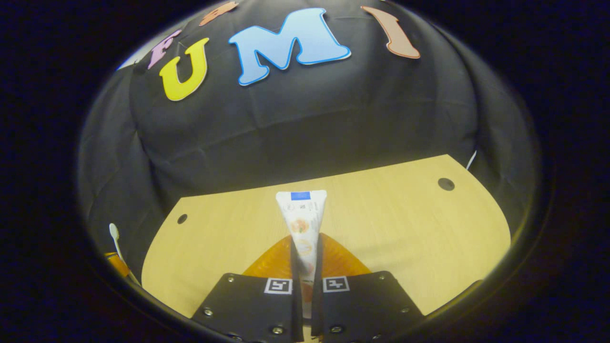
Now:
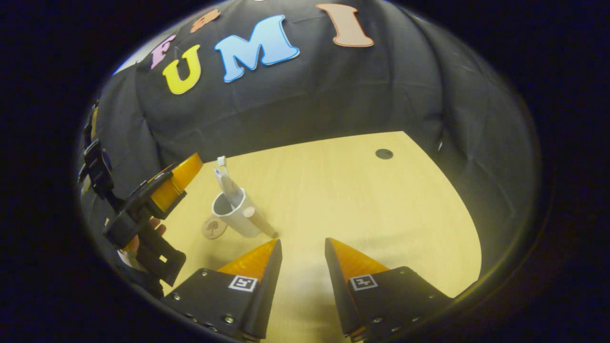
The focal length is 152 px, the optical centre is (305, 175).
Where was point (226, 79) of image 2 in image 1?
[242, 81]
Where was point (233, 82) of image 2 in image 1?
[252, 85]
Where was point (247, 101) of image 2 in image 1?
[272, 113]
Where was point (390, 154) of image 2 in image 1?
[451, 184]
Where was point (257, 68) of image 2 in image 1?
[290, 67]
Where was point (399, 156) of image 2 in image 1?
[460, 187]
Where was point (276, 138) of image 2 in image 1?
[311, 164]
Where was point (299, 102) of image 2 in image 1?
[345, 119]
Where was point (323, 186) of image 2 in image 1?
[407, 235]
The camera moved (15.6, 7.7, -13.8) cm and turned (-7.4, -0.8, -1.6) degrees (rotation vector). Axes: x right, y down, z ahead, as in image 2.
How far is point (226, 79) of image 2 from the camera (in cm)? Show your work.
Match in image 1: (242, 81)
Lens distortion: too large to triangulate
Depth by eye ≈ 46.3 cm
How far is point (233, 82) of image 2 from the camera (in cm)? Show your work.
Match in image 1: (252, 85)
Lens distortion: too large to triangulate
Depth by eye ≈ 47.4 cm
